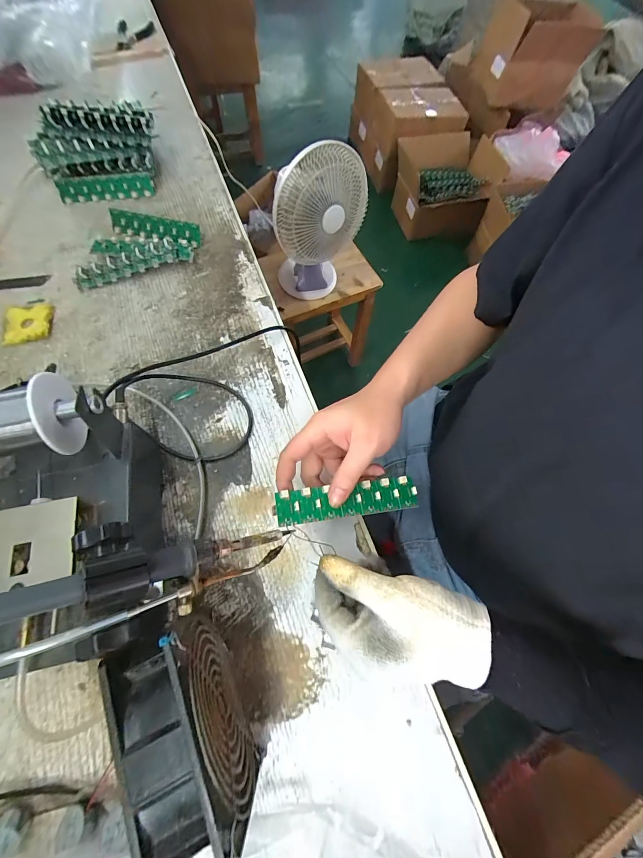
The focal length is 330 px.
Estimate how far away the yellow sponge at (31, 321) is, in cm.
42.7
